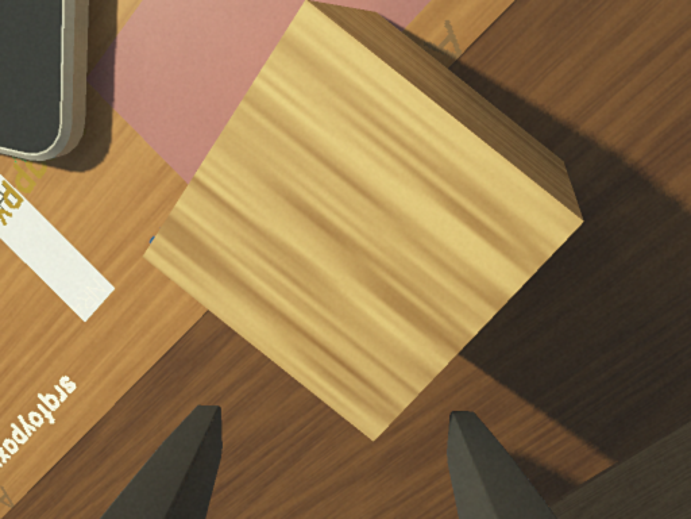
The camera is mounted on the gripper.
the block near (363, 214) z distance from camera: 9.9 centimeters
point-to-point distance the block near (363, 214)–the spot at (651, 314): 7.7 centimeters
depth at the spot at (226, 99): 14.9 centimeters
